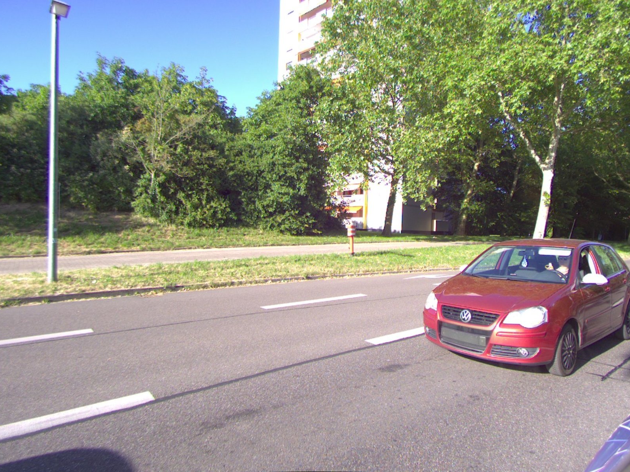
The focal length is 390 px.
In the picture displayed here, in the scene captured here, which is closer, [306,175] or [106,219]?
[106,219]

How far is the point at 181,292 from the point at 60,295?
7.96 feet

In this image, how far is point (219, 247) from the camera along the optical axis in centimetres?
1747

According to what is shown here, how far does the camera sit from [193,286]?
32.8ft

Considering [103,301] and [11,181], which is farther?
[11,181]

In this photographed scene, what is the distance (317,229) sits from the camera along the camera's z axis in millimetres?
23272

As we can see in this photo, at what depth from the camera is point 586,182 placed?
142ft

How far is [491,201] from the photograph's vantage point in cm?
3866

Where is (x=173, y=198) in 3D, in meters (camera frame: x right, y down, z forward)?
(-7.18, -1.81, 19.83)

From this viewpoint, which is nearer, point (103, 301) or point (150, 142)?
point (103, 301)

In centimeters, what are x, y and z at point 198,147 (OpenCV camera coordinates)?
(-678, -495, 2272)

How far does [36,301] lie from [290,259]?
7.55m

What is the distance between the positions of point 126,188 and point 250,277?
11.8 meters

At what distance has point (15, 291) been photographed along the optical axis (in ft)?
26.6

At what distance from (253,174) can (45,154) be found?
10.1m

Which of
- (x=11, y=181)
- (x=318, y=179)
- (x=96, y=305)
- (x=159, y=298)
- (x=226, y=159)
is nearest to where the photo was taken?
(x=96, y=305)

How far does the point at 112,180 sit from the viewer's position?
63.3 ft

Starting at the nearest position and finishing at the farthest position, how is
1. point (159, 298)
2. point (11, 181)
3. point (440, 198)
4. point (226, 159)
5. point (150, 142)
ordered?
point (159, 298), point (11, 181), point (150, 142), point (226, 159), point (440, 198)

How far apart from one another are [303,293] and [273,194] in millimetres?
12803

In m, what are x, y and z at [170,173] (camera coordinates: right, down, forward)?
(-7.35, -3.05, 19.88)

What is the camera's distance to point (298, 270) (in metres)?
12.3

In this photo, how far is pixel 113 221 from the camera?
18.1 meters

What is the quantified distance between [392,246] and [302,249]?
509cm
